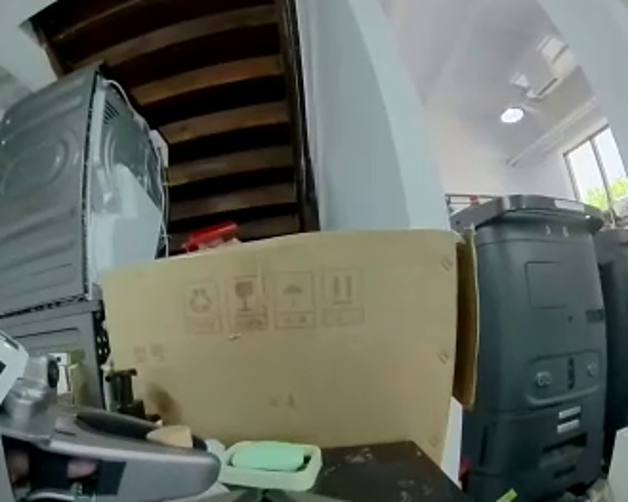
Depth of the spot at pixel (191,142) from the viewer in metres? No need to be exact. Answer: about 1.7 m
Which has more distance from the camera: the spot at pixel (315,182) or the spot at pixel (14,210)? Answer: the spot at pixel (315,182)
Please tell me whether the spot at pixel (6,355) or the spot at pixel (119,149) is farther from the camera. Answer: the spot at pixel (119,149)
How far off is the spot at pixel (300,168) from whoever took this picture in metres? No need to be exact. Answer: about 2.0 m
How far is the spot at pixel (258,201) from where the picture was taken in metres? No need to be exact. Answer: about 2.1 m
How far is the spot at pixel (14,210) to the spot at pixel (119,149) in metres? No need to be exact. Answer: about 0.4 m
